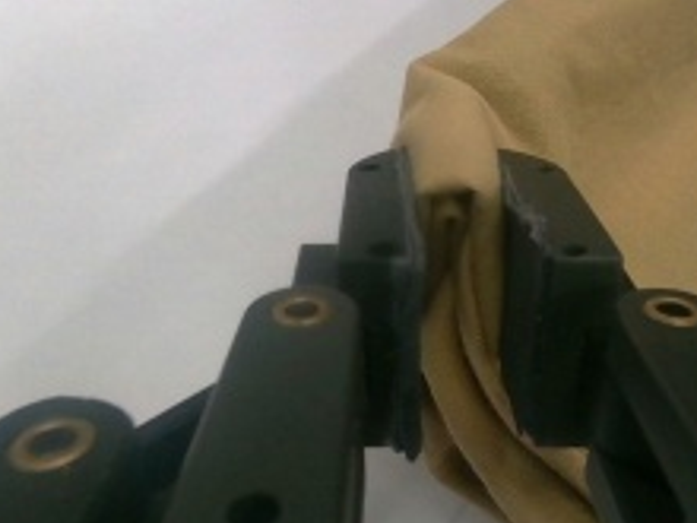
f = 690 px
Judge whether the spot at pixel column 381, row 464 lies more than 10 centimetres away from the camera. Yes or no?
Yes.
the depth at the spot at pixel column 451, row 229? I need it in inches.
4.0 inches, roughly.
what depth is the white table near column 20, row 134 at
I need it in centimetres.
Depth: 17.5 centimetres.
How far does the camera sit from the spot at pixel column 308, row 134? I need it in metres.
About 0.185 metres from the camera.
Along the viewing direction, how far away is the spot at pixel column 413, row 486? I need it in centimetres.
The camera is 14.5 centimetres from the spot at pixel column 413, row 486.
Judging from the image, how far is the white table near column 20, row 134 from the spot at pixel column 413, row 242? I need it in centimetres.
The distance is about 12.8 centimetres.
